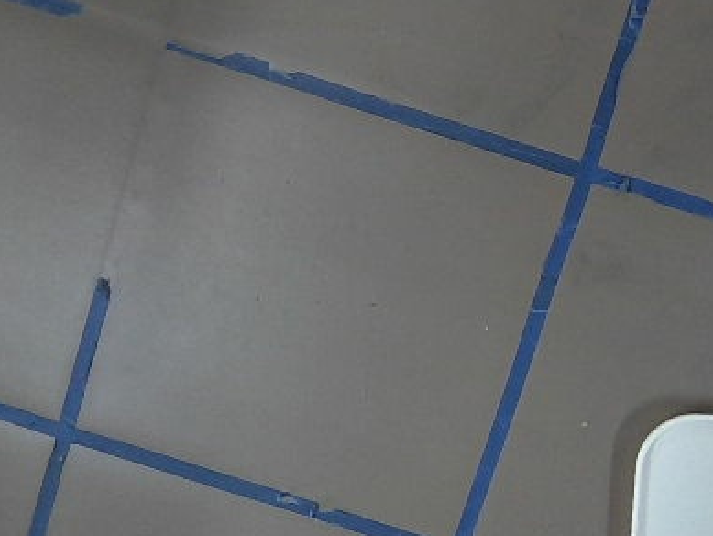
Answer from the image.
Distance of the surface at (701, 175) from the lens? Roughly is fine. about 0.47m
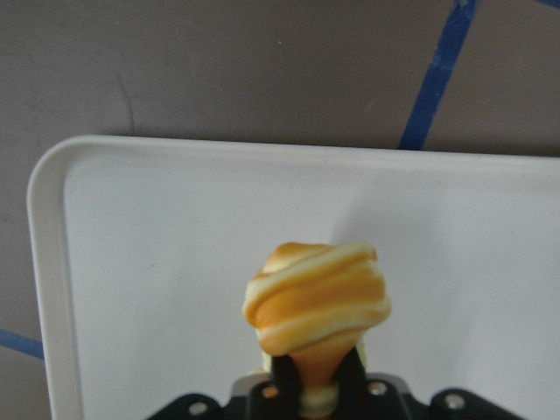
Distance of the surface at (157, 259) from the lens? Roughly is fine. about 0.20m
